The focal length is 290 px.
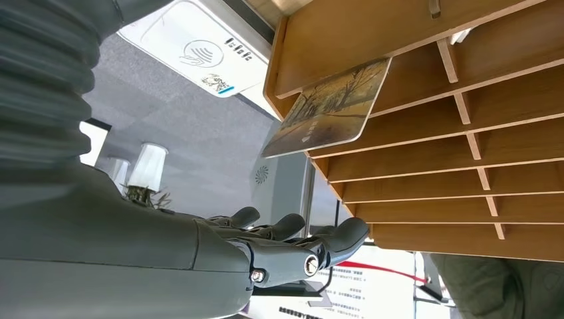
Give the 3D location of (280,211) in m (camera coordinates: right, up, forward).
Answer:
(-0.004, -0.223, 1.318)

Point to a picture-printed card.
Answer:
(329,109)

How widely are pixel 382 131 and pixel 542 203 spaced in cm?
9.8

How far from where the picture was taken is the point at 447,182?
0.600ft

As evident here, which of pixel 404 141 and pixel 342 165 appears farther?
pixel 342 165

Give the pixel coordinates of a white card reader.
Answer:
(199, 43)

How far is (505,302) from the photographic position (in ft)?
1.969

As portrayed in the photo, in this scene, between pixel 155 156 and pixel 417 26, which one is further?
pixel 155 156

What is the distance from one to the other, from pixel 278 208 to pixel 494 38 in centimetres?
122.1

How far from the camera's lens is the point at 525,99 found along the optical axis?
12.9cm

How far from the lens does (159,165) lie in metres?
2.714

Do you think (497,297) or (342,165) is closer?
(342,165)

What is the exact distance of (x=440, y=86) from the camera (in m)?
0.134

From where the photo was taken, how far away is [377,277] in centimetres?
496.7

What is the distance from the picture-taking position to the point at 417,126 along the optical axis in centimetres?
15.8

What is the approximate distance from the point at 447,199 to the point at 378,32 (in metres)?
0.129

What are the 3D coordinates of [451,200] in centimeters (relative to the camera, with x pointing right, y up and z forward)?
(11.9, -2.6, 19.8)

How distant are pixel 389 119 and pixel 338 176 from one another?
0.190 feet

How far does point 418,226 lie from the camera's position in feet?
0.745
